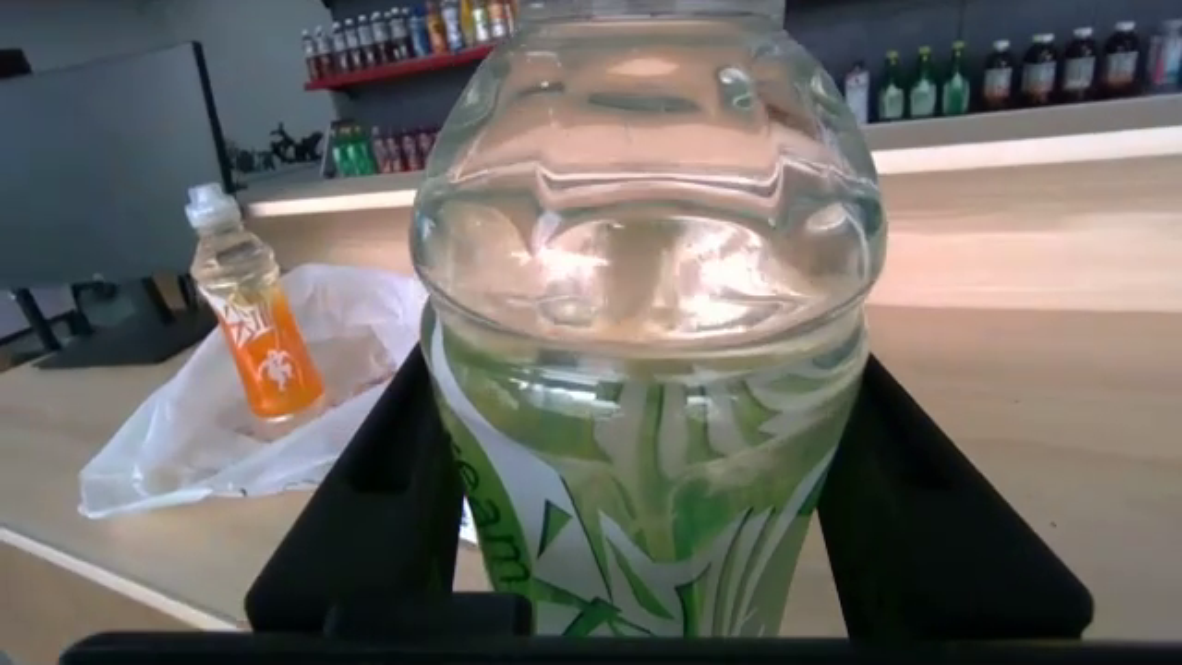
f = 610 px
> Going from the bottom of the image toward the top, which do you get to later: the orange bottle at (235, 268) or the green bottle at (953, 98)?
the green bottle
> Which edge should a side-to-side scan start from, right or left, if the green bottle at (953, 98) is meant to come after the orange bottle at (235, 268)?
left
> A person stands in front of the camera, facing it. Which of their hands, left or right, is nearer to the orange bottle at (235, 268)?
right
